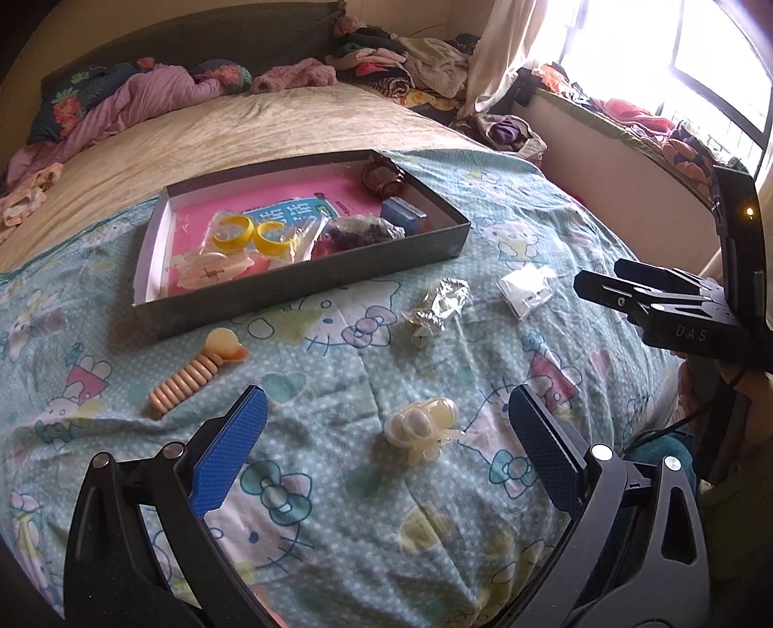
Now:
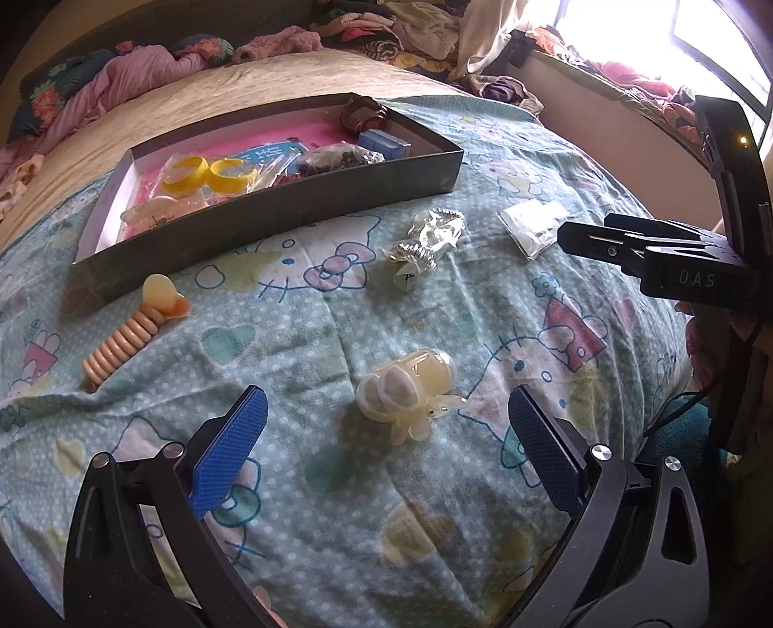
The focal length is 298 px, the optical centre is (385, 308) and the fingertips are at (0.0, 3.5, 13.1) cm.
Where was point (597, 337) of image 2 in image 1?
[572, 384]
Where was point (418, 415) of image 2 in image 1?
[430, 443]
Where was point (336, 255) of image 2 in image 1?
[366, 317]
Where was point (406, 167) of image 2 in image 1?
[423, 241]
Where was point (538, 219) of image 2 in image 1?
[530, 284]
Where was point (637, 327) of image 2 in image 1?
[611, 374]
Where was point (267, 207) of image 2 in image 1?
[307, 273]
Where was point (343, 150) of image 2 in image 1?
[370, 222]
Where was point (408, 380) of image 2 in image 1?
[425, 418]
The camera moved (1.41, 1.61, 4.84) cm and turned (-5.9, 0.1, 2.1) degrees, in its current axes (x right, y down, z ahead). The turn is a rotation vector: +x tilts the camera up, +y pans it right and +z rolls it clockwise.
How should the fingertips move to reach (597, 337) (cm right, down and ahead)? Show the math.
Match in image 1: (572, 384)
Lens distortion: too large to triangulate
Depth by eye ~ 16.0 cm
Right of the camera ~ 14.0 cm
Down from the camera ~ 1.9 cm
Offset = (right, down, depth) - fingertips = (14.0, 1.9, 16.0) - (0.0, 3.5, 13.1) = (14.0, -1.6, 2.9) cm
Between the fingers? no
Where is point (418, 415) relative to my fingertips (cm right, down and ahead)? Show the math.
Match in image 1: (430, 443)
Lens distortion: too large to triangulate
Depth by eye ~ 11.1 cm
Right of the camera ~ 1.3 cm
Down from the camera ~ 4.2 cm
Offset = (right, down, depth) - fingertips = (1.3, 4.2, 11.1) - (0.0, 3.5, 13.1) = (1.3, 0.7, -2.0) cm
Between the fingers? yes
